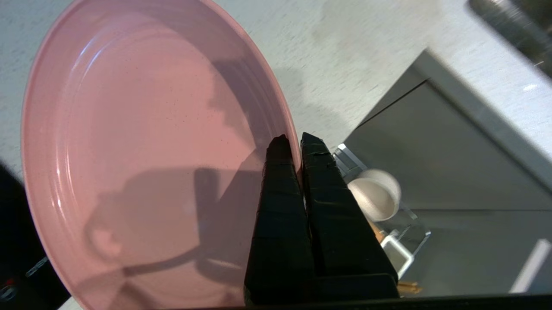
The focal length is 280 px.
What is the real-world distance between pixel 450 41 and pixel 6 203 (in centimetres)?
59.8

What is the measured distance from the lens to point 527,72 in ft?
1.36

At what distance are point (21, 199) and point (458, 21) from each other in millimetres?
616

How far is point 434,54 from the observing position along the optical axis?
1.317ft

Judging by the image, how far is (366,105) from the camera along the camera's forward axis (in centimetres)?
37.1

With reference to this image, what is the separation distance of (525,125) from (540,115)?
3.3 cm

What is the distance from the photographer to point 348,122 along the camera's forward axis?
1.188ft

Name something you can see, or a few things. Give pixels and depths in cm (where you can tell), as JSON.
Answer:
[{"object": "white bowl", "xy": [374, 200]}, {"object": "pale-pink plate", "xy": [142, 159]}, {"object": "table", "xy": [345, 56], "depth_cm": 38.2}]

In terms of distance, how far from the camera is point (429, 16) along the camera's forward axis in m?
0.41

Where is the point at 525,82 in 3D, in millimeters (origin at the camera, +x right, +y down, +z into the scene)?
(374, -116, 409)

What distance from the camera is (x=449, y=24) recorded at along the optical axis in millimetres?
417

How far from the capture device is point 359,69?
38.1 centimetres

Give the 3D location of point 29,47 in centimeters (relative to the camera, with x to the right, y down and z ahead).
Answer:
(-28.8, -13.3, 32.3)

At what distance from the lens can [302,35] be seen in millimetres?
380

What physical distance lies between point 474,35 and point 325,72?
9.89 inches
